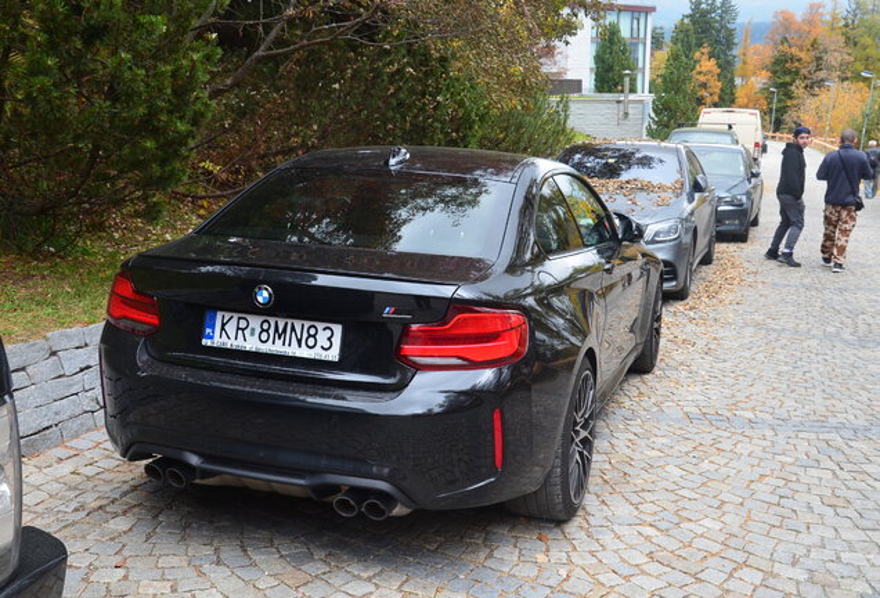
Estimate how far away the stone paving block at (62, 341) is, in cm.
496.9
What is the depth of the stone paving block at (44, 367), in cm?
480.1
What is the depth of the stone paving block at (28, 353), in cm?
469.3
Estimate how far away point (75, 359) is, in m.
5.020
